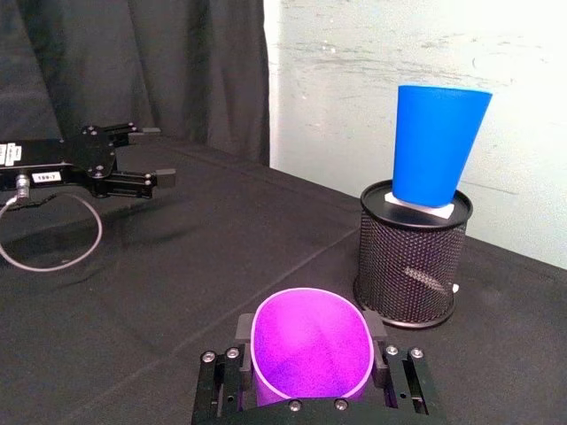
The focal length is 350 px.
From the viewpoint of this photo, pixel (304,98) is 90.2 cm away.
From the camera's viewpoint, the closer of pixel (265,51) and pixel (199,171) is pixel (199,171).
distance from pixel (360,60) to pixel (304,98) is roughly 18.8 cm
The nearer to the camera, of pixel (532,193) and pixel (177,371), is pixel (177,371).
Pixel (27,282) lies at roughly 34.3 cm from the camera.
